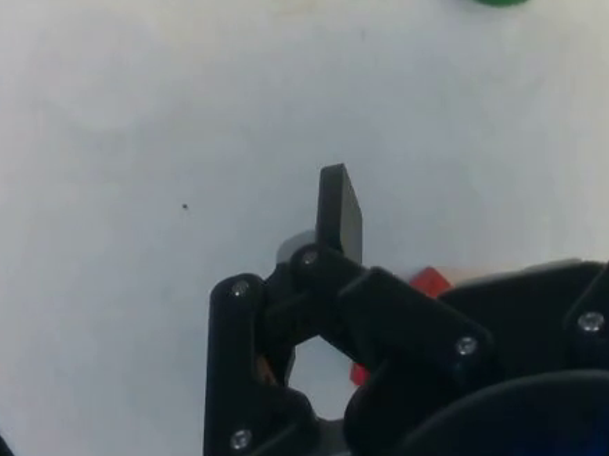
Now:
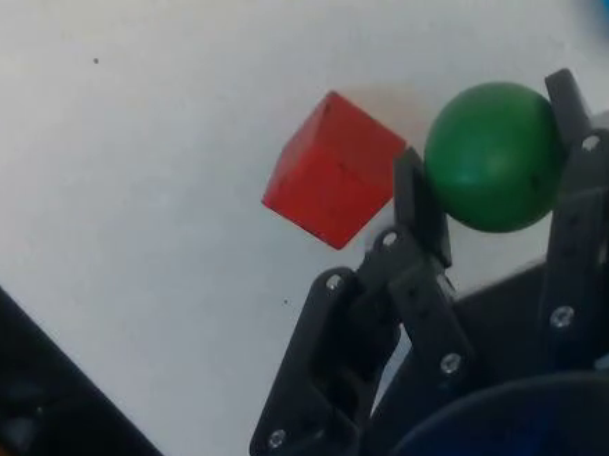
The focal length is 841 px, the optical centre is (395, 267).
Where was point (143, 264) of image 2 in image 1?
[168, 412]
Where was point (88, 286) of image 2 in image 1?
[95, 429]
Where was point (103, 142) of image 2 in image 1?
[165, 286]
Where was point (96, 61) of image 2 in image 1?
[185, 208]
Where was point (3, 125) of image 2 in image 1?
[54, 256]
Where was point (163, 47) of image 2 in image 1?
[264, 204]
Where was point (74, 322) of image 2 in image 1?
out of view
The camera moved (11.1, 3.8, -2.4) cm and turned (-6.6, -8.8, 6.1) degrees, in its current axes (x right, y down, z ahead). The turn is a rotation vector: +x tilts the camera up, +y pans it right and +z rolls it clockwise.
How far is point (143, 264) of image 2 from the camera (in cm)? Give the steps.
Match in image 1: (168, 412)
Lens distortion: small
Without the rotation = (168, 412) rotated by (6.6, 8.8, -6.1) degrees = (315, 327)
Parallax in x = 315 - 143 = 172 px
Pixels from centre = 315 - 395 = -80 px
Depth = (focal length × move right - pixels from centre × move ahead) / parallax = (841 × 11.1 - (-80) × (-2.4)) / 172 = (9335.1 - 192) / 172 = 9143.1 / 172 = 53.2 cm
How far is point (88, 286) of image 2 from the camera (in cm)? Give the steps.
Match in image 1: (95, 429)
Lens distortion: small
Without the rotation = (95, 429) rotated by (6.6, 8.8, -6.1) degrees = (250, 348)
Parallax in x = 250 - 88 = 162 px
Pixels from centre = 250 - 395 = -145 px
Depth = (focal length × move right - pixels from centre × move ahead) / parallax = (841 × 11.1 - (-145) × (-2.4)) / 162 = (9335.1 - 348) / 162 = 8987.1 / 162 = 55.5 cm
